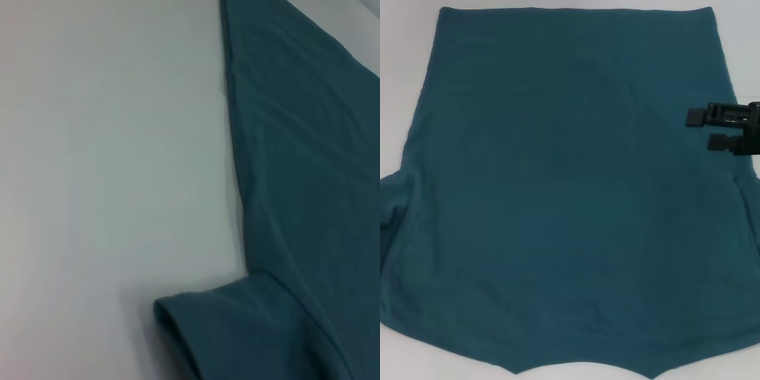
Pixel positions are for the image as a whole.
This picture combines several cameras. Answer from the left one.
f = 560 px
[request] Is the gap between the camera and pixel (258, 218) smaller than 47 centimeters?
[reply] Yes
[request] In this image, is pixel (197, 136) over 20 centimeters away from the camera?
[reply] Yes
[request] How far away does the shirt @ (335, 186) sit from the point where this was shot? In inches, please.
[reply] 16 inches
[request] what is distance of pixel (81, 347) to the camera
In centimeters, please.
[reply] 19 centimeters
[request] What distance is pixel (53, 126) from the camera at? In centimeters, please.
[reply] 24 centimeters
